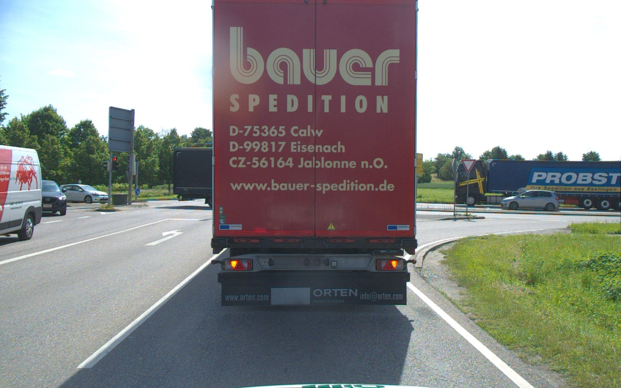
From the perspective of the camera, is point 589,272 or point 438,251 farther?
point 438,251

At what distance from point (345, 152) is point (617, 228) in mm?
19633

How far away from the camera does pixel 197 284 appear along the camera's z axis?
840 centimetres

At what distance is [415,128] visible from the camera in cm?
650

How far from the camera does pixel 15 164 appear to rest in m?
13.5

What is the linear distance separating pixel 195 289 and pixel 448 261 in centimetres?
601

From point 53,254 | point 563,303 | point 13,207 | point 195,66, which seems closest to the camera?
point 195,66

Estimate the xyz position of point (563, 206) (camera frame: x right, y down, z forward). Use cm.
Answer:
(1948, 117, 4106)

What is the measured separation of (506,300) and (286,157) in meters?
3.63

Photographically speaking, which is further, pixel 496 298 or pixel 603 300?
pixel 603 300

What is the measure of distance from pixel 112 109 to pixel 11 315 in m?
30.7

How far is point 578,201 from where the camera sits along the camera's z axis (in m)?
44.2

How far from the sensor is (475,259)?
12369 mm

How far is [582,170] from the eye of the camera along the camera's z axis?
44019mm

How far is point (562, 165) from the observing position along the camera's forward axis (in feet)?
146

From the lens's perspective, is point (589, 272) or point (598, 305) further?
point (589, 272)

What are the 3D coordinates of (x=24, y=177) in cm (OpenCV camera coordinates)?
(-779, -35, 1397)

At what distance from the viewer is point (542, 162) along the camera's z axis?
44.9m

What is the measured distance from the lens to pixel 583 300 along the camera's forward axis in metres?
8.00

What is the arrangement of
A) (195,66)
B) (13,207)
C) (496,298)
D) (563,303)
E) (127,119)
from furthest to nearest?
(127,119), (13,207), (563,303), (496,298), (195,66)

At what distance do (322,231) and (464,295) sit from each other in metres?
2.92

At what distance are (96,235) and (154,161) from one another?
2396 inches

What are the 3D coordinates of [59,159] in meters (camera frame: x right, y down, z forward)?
(-36.54, -4.28, 74.57)
